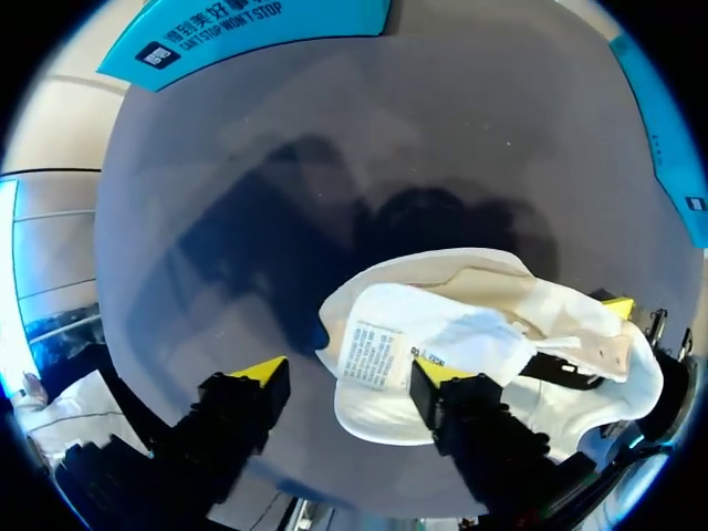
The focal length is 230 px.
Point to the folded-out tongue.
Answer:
(376, 349)

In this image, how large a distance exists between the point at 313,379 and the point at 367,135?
21.1 cm

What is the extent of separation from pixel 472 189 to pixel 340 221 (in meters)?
0.10

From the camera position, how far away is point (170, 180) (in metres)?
0.20

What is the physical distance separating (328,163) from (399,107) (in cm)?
7.2

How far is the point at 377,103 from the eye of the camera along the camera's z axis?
0.482 ft

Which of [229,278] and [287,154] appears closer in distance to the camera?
[287,154]

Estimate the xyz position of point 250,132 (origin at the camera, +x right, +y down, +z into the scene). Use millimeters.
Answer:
(-92, -125, 170)

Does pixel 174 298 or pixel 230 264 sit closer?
pixel 230 264

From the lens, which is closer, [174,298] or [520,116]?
[520,116]

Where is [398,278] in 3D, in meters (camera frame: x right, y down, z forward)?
(0.025, 0.004, 0.125)

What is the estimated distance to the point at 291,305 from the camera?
0.19 metres

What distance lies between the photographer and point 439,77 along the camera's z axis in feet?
0.43

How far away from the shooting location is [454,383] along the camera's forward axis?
0.08 meters

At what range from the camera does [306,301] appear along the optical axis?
184 mm

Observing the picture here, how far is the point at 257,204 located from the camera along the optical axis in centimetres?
17.9

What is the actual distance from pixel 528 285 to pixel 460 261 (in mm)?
44

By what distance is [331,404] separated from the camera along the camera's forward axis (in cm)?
19.8
